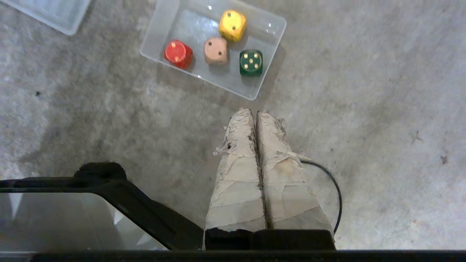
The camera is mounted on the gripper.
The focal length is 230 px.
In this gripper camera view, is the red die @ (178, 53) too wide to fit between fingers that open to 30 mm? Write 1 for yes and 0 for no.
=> 1
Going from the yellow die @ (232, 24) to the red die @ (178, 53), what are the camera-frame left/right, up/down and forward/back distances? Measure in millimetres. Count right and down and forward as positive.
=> [-118, +56, +13]
